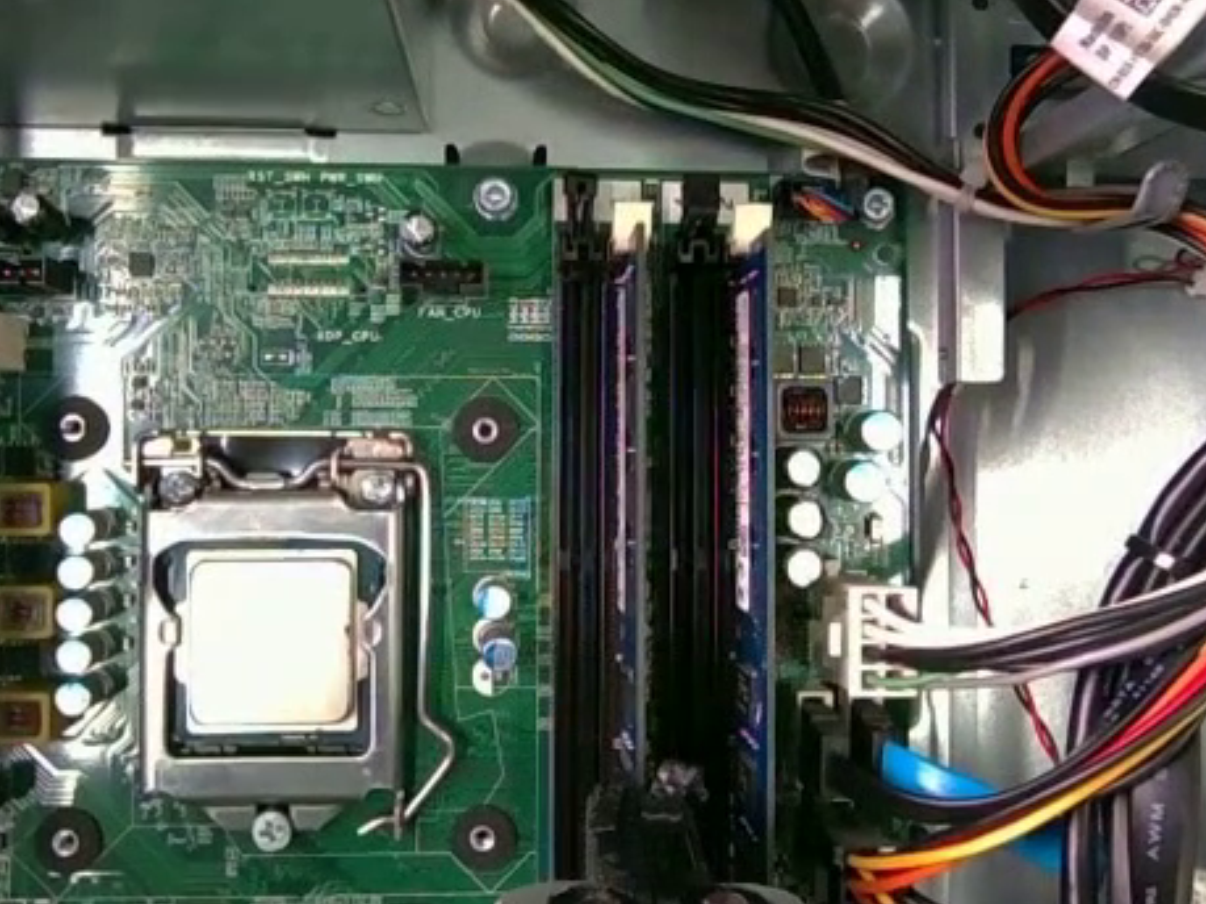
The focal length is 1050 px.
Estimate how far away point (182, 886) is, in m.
0.19
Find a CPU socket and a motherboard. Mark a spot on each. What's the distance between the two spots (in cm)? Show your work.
CPU socket: at (282, 592), depth: about 18.6 cm
Motherboard: at (214, 600), depth: about 18.5 cm
Difference across the image: about 1.2 cm
Depth difference = 18.6 - 18.5 = 0.1 cm
Distance = sqrt(difference across the image^2 + depth difference^2) = sqrt(1.2^2 + 0.1^2) = 1.2 cm
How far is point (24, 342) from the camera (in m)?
0.19
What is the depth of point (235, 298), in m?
0.19
